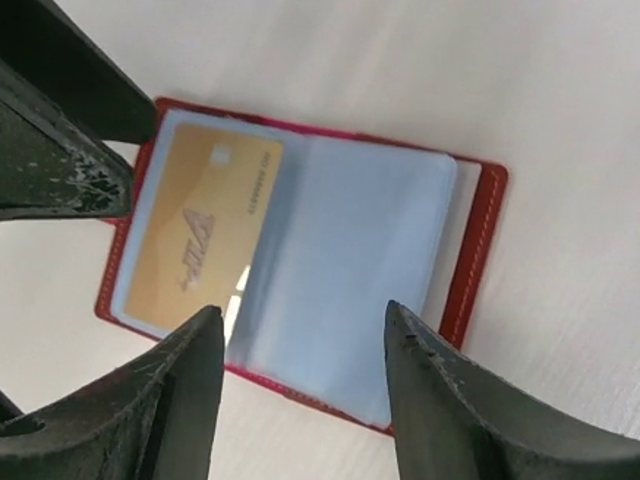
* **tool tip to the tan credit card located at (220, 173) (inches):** 4
